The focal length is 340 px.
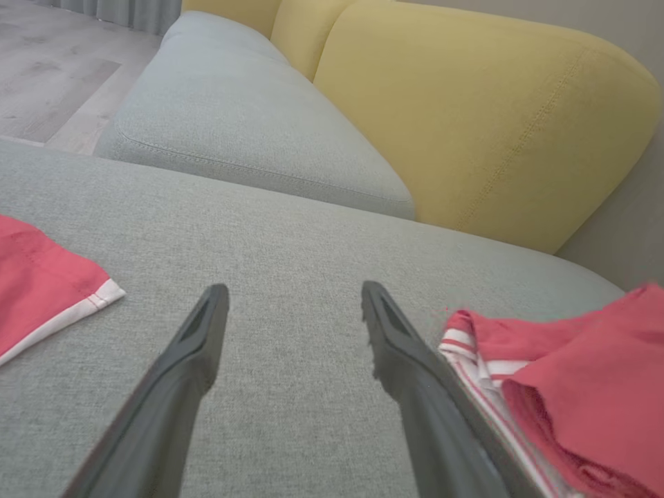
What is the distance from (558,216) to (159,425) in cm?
78.4

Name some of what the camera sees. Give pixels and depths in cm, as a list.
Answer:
- yellow backrest [472, 117]: 65.0 cm

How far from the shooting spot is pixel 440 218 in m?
0.694

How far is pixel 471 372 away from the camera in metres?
0.229

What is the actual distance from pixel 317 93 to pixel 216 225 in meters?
0.959

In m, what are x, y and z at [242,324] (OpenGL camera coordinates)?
(-0.053, -0.045, -0.195)

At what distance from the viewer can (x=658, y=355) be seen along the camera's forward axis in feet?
0.786

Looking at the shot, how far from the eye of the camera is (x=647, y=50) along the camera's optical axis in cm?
71.2

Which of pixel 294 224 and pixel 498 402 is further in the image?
pixel 294 224

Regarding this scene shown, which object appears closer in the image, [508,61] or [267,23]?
[508,61]

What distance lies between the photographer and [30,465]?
106 millimetres

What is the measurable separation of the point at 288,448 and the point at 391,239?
0.257 metres

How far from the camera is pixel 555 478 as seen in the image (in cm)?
19.1

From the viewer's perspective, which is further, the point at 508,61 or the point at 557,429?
the point at 508,61

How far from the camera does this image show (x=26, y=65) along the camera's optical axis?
1.347m

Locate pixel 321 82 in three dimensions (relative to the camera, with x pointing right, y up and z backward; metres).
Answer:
(-0.044, 0.654, -1.353)

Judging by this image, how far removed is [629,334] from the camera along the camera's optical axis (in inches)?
10.12

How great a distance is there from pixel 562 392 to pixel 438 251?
0.200 meters
